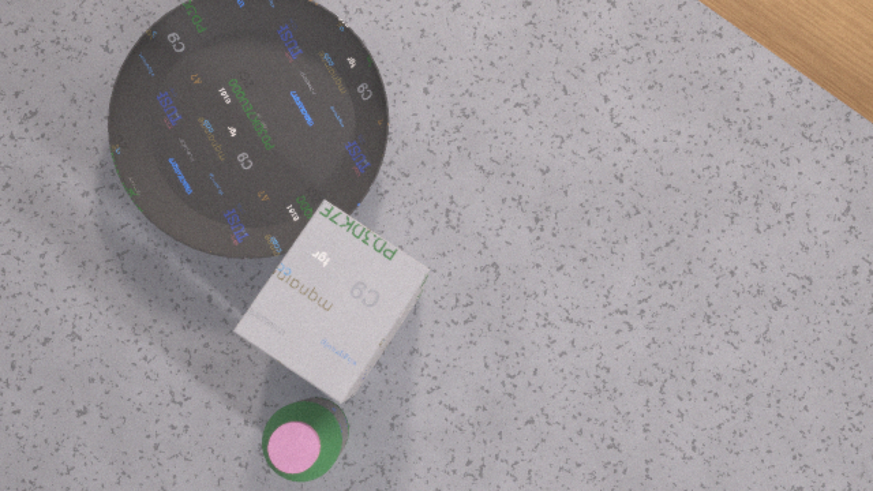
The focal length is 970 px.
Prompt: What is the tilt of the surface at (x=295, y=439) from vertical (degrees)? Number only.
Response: 90

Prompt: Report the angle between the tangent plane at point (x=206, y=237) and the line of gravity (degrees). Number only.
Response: 52

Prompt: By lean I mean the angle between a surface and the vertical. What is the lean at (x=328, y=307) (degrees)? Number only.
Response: 90

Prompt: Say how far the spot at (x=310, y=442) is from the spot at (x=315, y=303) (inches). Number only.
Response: 3.3

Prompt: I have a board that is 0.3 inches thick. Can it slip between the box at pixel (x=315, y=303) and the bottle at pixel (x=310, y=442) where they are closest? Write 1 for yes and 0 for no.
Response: 1

